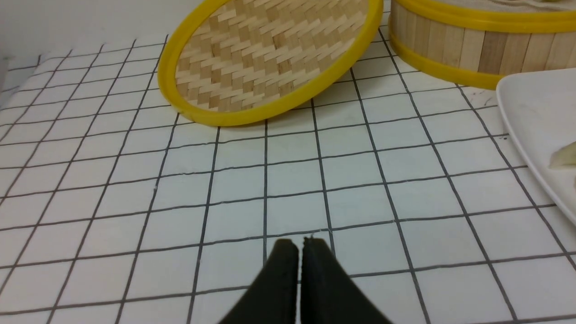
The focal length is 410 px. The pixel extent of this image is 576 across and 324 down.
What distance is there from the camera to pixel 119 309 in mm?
269

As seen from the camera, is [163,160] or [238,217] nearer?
[238,217]

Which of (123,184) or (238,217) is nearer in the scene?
(238,217)

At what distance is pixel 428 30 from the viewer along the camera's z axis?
399 millimetres

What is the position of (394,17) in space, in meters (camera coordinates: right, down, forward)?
(0.116, -0.157, 0.450)

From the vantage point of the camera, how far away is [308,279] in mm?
95

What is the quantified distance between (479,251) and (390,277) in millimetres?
61

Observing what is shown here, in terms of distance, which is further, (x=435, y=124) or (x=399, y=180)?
(x=435, y=124)

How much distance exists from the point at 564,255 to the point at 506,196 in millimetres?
55

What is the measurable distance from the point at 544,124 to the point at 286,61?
25.0cm

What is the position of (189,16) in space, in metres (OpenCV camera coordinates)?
(-0.115, -0.170, 0.484)

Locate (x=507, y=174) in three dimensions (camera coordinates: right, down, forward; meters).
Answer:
(0.165, 0.009, 0.310)

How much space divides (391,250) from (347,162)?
0.305 ft

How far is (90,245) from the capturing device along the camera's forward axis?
31.4 centimetres

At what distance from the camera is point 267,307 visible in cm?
7.9

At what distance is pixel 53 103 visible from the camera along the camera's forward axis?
1.614ft

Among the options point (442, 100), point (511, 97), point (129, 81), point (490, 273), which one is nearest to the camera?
point (490, 273)

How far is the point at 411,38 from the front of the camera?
1.396 feet

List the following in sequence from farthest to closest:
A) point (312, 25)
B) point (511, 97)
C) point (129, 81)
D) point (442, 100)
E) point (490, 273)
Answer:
point (129, 81) > point (312, 25) > point (442, 100) > point (511, 97) > point (490, 273)

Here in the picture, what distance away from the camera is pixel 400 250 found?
0.273 metres

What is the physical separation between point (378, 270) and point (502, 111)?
0.169 m

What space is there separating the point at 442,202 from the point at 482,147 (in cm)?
7.2

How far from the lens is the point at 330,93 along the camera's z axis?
426 mm
